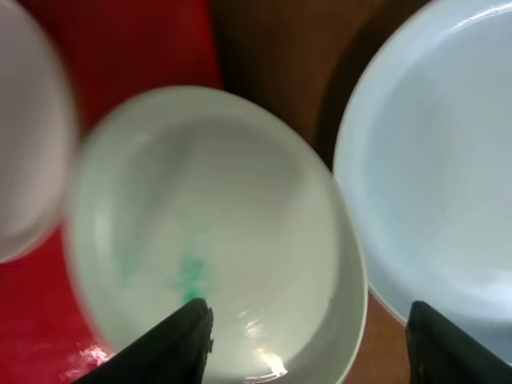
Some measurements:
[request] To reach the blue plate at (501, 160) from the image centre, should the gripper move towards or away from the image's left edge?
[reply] Away from
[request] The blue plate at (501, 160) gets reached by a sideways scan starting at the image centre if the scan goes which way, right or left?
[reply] Right
